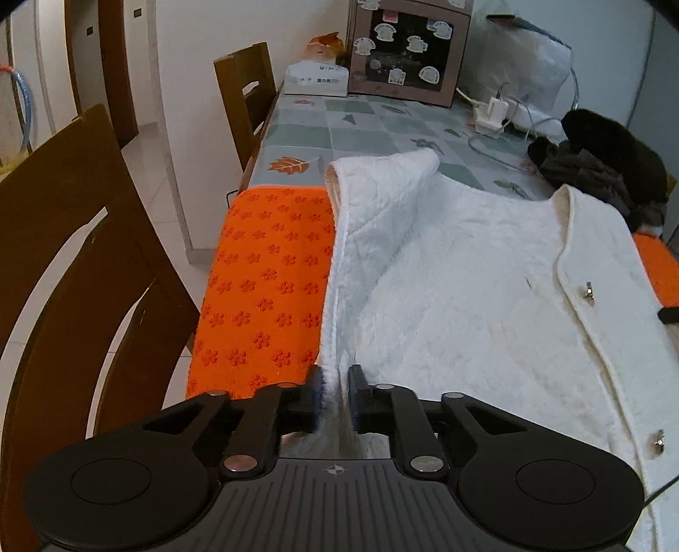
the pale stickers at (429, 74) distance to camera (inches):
22.9
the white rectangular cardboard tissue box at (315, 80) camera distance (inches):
22.3
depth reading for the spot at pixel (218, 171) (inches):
38.0
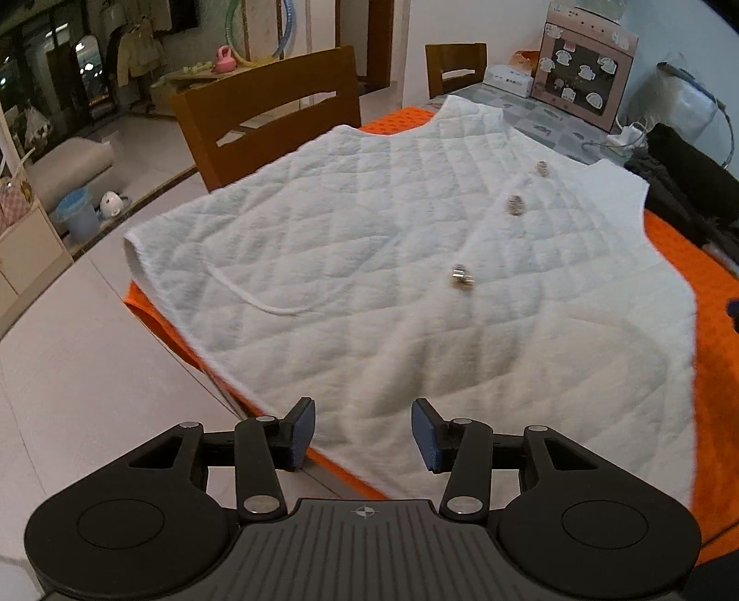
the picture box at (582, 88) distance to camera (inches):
25.8
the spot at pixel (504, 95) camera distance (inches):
29.2
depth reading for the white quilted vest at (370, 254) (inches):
11.3
